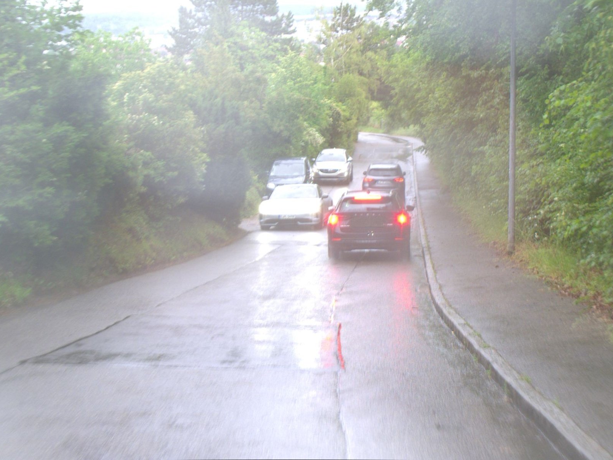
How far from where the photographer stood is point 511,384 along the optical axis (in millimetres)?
10103

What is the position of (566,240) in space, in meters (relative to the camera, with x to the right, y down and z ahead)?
(4.55, 0.18, 23.02)

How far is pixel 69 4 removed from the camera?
19.3 metres

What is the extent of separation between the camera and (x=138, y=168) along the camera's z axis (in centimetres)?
2313

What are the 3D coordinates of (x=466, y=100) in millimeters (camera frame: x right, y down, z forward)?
(4825, -3880, 39626)

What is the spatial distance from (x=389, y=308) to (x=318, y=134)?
50.8 metres

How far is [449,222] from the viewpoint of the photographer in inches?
1514

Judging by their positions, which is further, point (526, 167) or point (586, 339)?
point (526, 167)

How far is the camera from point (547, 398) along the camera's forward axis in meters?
8.93

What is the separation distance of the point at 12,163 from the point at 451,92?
2967cm

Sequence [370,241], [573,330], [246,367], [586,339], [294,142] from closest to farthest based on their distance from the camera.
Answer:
[246,367], [586,339], [573,330], [370,241], [294,142]

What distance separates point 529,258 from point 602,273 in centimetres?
560

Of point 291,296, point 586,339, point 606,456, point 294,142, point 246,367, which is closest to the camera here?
point 606,456

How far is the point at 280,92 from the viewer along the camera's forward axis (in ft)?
225

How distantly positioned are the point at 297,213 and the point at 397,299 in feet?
74.3

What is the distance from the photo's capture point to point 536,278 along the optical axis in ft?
62.2

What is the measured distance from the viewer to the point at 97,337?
41.9 feet

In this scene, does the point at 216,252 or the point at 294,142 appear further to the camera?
the point at 294,142

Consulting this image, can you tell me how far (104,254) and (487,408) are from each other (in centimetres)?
1172

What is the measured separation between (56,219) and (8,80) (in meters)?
1.92

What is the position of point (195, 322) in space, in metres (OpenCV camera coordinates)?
(-1.21, 1.01, 14.39)

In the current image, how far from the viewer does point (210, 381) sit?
1022 centimetres
